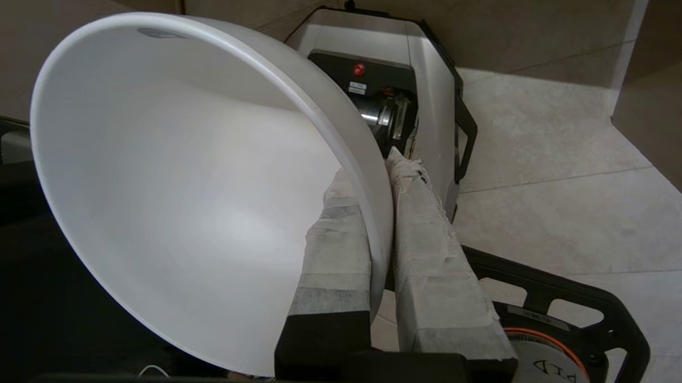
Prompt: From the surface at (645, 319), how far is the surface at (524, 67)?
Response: The straight-line distance between the surface at (645, 319) and the surface at (524, 67) is 86.7 centimeters.

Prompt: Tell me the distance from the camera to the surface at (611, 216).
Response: The surface at (611, 216) sits 101.4 centimeters from the camera.

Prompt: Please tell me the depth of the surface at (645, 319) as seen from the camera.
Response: The camera sees the surface at (645, 319) at a depth of 110.4 centimeters.

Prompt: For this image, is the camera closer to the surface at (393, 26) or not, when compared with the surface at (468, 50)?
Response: Yes

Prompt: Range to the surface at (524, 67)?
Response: The surface at (524, 67) lies at roughly 93.7 centimeters from the camera.

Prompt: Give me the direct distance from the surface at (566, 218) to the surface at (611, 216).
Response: The surface at (566, 218) and the surface at (611, 216) sit about 11.1 centimeters from each other.

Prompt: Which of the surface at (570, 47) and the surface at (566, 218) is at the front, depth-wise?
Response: Measured from the camera, the closer of the surface at (570, 47) and the surface at (566, 218) is the surface at (570, 47).

